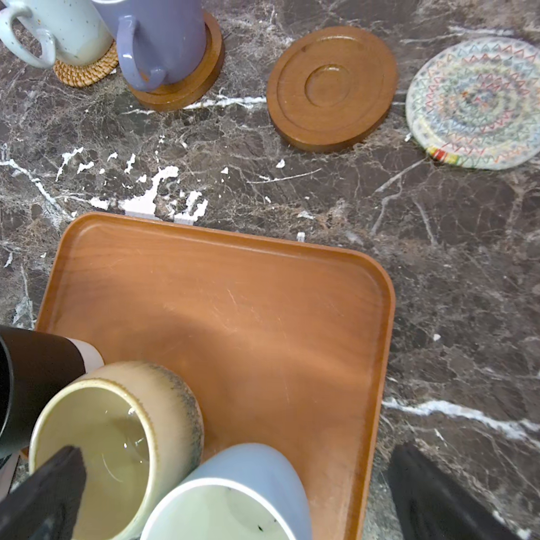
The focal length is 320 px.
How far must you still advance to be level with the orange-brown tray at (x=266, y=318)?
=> ~16 centimeters
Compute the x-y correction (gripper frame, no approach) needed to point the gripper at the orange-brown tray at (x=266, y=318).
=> 3 centimeters right, then 5 centimeters down
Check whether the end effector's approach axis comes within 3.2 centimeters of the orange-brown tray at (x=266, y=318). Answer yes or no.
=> no
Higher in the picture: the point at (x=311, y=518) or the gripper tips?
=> the gripper tips
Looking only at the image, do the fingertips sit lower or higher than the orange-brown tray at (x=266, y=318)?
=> lower
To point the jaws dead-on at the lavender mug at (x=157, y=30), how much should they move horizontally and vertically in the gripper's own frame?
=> 6 centimeters left, then 14 centimeters up
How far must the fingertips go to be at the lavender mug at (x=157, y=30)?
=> ~31 centimeters
